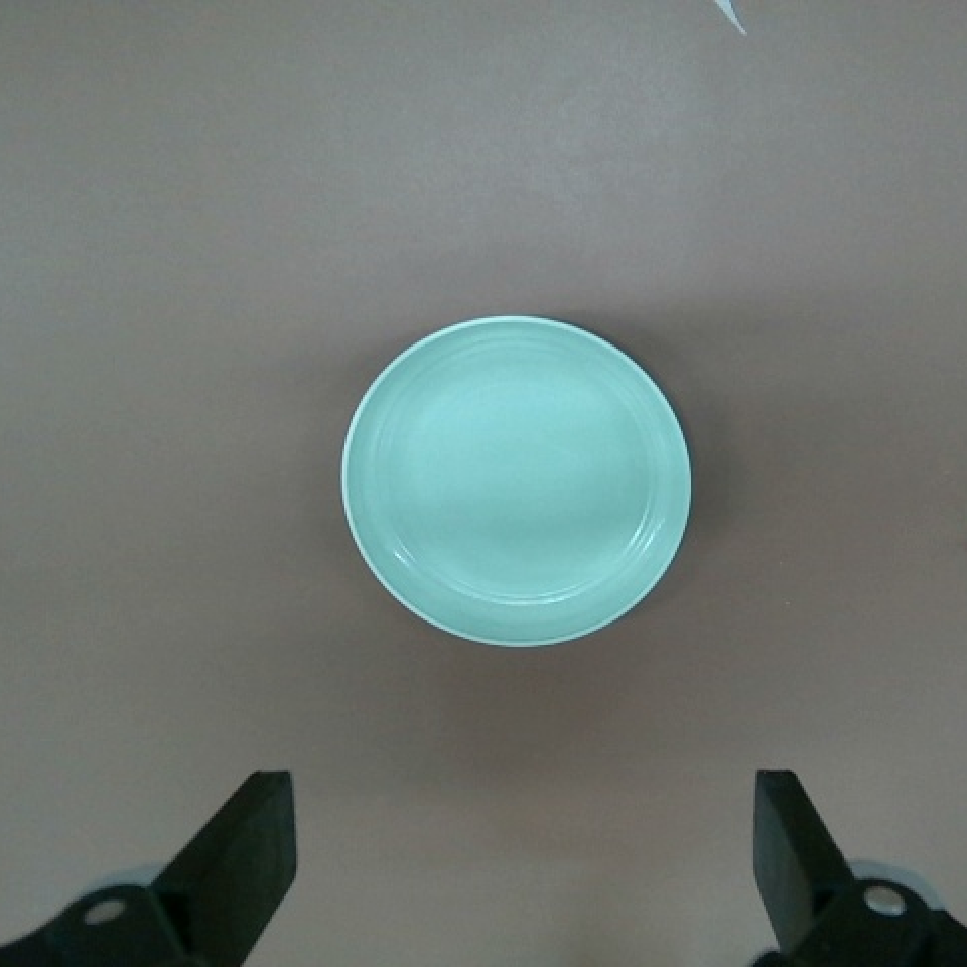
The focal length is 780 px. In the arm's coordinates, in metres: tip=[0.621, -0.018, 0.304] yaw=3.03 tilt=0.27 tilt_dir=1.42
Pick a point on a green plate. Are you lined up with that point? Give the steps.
Green plate: pixel (518, 468)
Where the gripper would land: (561, 416)
Error right in the image: about -0.026 m
Error up in the image: about -0.030 m
Image right, in the arm's axes = (cos(yaw), sin(yaw)) = (cos(3.03), sin(3.03)) = (-0.994, 0.111)
Image up, in the arm's axes = (-sin(yaw), cos(yaw)) = (-0.111, -0.994)
Move = error right * image right + error up * image up = -0.026 * (-0.994, 0.111) + (-0.030) * (-0.111, -0.994) = (0.029, 0.027) m
Target = tip + move = (0.621, -0.018) + (0.029, 0.027) = (0.650, 0.009) m
Length of the move = sqrt(0.029^2 + 0.027^2) = 0.040 m
Lined up (within 0.02 m)? 0.040 >= 0.02, so no
